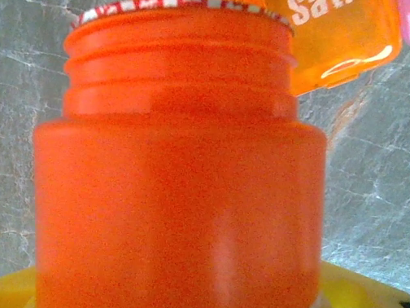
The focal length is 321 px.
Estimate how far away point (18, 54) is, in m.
0.112
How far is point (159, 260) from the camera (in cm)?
4.7
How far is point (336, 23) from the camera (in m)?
0.071
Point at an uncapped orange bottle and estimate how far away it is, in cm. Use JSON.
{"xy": [178, 195], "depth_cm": 4.7}
